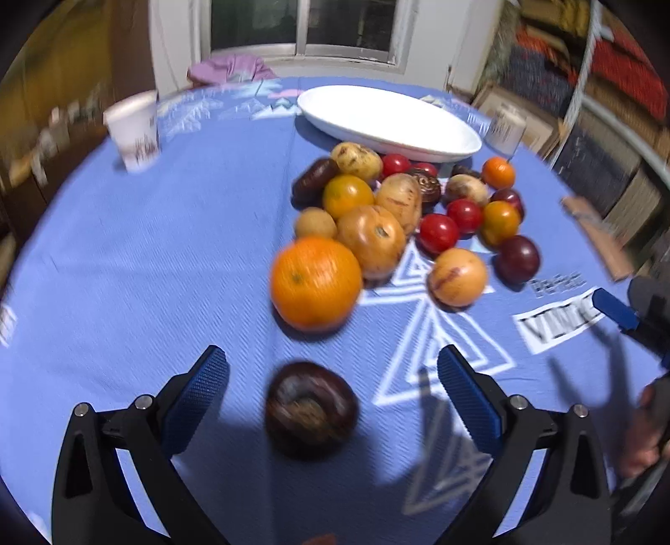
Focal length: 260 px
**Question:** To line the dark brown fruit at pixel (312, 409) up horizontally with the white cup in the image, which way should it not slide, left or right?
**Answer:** Right.

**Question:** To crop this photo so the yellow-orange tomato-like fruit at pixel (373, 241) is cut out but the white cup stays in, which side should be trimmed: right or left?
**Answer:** Right.

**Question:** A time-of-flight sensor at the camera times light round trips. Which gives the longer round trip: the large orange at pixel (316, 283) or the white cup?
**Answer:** The white cup.

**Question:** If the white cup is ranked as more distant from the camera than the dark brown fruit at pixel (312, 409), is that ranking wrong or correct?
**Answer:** Correct.

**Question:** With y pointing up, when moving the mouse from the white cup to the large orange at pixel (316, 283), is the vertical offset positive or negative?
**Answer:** Negative.

